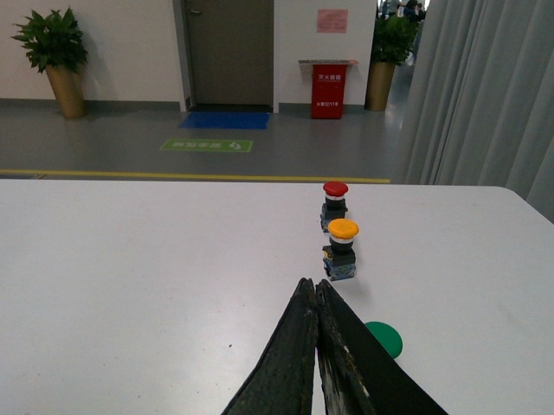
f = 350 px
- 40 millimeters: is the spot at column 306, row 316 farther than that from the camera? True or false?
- True
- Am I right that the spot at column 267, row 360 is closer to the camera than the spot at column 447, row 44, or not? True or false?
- True
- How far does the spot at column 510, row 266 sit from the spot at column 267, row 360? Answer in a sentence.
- The distance is about 521 millimeters.
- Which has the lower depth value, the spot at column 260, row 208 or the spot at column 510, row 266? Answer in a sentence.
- The closer one is the spot at column 510, row 266.
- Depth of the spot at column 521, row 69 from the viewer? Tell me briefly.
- Roughly 943 millimeters from the viewpoint.
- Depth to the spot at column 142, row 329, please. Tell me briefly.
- Somewhere near 377 millimeters.
